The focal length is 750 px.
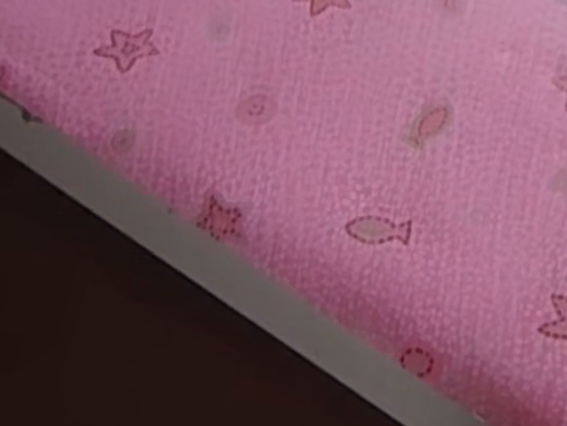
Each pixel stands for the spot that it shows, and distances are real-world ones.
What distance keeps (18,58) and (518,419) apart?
2.517ft

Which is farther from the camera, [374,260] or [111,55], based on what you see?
[111,55]

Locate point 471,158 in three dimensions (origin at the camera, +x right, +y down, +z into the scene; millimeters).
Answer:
(223, -65, 876)

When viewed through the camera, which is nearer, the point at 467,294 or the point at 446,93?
the point at 467,294

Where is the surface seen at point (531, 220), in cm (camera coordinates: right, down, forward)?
(27.9, 0.8, 81.9)

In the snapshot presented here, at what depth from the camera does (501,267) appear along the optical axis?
0.792 metres

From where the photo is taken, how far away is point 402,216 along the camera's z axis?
84.5 centimetres

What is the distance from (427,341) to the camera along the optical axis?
2.512ft

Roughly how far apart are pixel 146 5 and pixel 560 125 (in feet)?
1.876

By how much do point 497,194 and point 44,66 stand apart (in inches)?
23.52

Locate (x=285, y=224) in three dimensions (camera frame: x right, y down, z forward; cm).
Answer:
(0.4, 1.3, 86.1)

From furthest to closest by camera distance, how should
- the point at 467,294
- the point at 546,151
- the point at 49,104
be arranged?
the point at 49,104
the point at 546,151
the point at 467,294

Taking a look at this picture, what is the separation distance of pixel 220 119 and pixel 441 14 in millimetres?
327

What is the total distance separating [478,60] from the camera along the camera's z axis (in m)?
0.953

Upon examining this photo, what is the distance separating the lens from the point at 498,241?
80.9cm

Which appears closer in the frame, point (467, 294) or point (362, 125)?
point (467, 294)

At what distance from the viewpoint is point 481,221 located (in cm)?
82.7

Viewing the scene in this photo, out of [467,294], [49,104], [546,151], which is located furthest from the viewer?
[49,104]

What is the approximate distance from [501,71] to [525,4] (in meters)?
0.122

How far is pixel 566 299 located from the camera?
0.760m

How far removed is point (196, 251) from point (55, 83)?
0.732 metres

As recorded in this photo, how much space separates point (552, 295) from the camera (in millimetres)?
765

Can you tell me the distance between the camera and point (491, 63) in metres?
0.949
